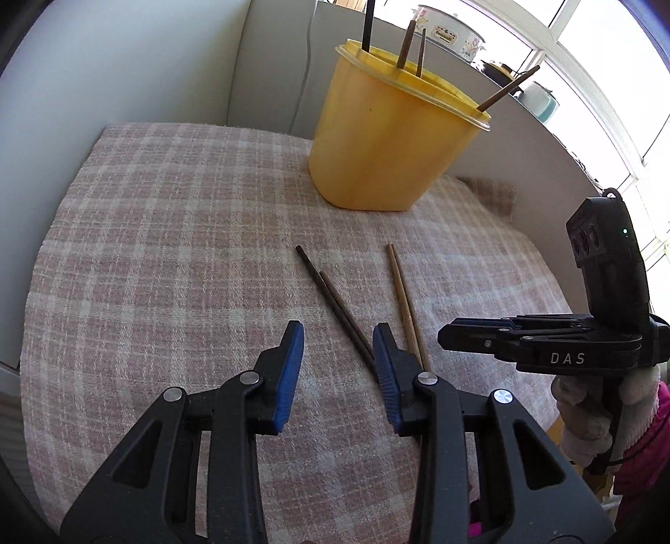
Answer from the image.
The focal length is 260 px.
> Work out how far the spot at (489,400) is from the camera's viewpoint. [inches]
2.5 in
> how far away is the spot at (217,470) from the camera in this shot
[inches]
1.6 in
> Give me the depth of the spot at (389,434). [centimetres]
14.1 cm
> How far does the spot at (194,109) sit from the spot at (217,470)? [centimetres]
49.1 cm
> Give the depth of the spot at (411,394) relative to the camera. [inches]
2.8 in
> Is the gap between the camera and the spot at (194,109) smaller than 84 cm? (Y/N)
Y
